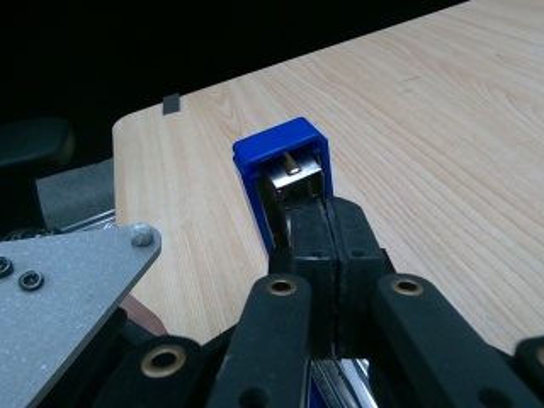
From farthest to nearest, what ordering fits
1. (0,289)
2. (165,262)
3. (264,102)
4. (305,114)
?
(264,102)
(305,114)
(165,262)
(0,289)

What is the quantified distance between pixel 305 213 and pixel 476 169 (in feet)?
0.71

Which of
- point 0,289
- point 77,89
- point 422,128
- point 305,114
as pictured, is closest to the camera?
point 0,289

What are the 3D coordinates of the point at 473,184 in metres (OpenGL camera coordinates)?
(0.142, 0.014, -0.253)

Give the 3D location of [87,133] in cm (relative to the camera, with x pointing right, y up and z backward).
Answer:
(-50.1, 19.2, -103.1)

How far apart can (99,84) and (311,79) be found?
0.64 m

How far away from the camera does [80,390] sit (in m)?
0.09

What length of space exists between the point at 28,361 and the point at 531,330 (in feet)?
0.67

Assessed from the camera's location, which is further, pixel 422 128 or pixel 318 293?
pixel 422 128

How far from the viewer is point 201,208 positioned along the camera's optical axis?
298mm

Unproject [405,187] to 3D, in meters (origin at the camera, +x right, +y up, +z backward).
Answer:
(0.098, 0.012, -0.266)

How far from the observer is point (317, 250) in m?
0.08

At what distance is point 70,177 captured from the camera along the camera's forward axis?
5.453ft

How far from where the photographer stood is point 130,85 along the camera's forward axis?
87.4 centimetres

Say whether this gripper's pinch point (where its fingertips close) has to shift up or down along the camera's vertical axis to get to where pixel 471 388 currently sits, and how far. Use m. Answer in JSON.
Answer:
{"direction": "down", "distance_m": 0.017}

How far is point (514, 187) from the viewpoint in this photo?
24.2 cm

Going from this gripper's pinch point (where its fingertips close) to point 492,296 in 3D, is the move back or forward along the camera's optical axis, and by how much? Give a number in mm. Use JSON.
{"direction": "forward", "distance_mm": 79}

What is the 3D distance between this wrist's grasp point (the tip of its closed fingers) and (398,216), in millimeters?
152

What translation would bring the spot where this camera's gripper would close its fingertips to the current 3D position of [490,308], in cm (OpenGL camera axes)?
(9.9, -4.8, -7.5)

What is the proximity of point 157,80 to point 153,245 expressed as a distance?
2.795ft

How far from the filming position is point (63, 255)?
0.09 metres

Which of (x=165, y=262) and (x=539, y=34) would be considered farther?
(x=539, y=34)

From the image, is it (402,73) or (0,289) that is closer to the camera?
(0,289)

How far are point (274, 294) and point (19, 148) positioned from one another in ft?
1.17

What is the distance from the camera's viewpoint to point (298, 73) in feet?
1.47

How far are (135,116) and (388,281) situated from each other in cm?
43.8

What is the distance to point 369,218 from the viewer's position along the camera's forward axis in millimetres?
251
